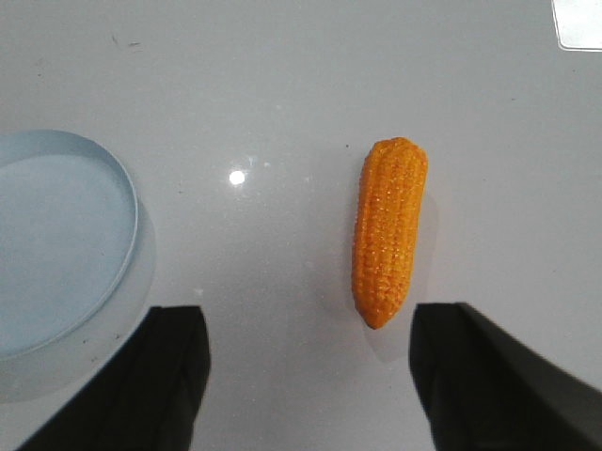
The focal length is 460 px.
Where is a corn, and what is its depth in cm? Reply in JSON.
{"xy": [393, 173], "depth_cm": 31.9}
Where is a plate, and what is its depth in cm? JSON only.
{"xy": [68, 194], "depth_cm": 37.8}
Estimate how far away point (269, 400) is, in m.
0.300
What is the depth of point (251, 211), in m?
0.360
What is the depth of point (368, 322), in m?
0.298
